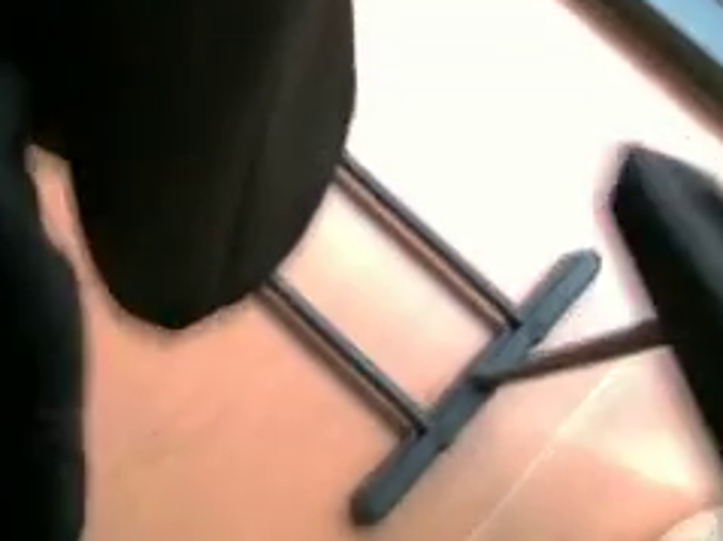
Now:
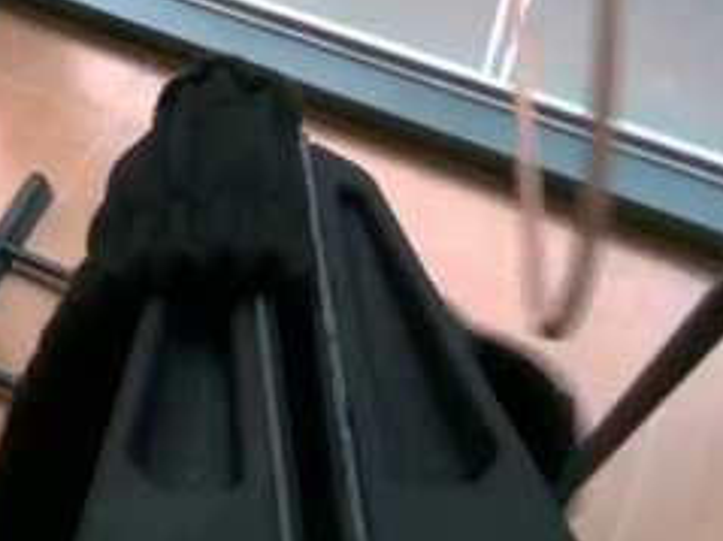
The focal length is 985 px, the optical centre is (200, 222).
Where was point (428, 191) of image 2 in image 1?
out of view
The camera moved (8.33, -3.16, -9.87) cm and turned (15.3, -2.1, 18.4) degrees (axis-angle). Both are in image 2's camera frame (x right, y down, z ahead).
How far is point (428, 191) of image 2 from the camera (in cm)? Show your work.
In image 1: out of view, so can't triangulate
Depth ≈ 132.5 cm
